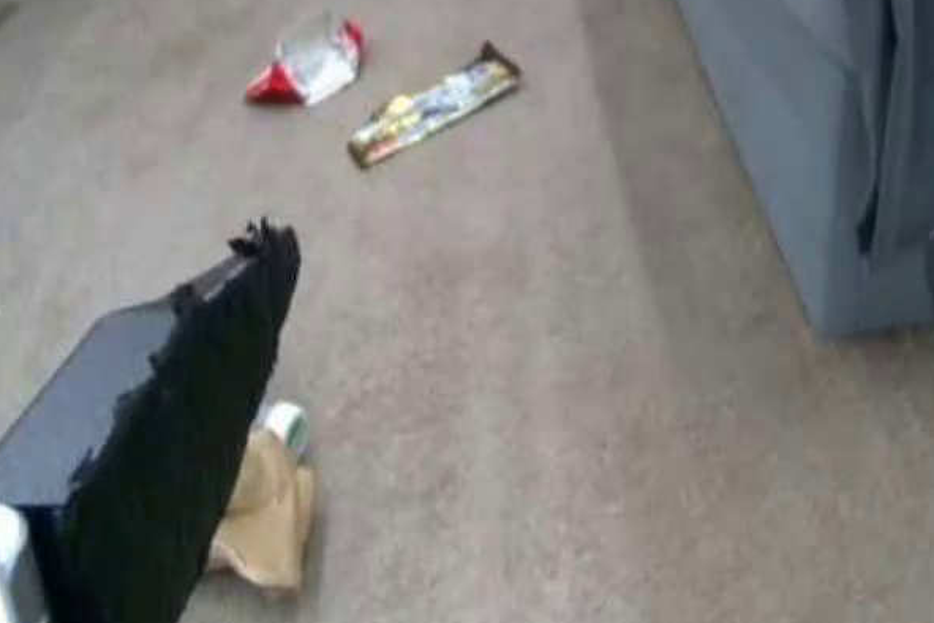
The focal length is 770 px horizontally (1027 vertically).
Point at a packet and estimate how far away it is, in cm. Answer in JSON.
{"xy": [305, 62], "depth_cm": 96.6}
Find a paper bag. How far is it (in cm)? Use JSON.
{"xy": [263, 511], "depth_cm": 49.4}
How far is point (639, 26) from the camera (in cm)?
98.9
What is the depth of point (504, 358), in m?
0.62
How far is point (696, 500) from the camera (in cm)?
51.5
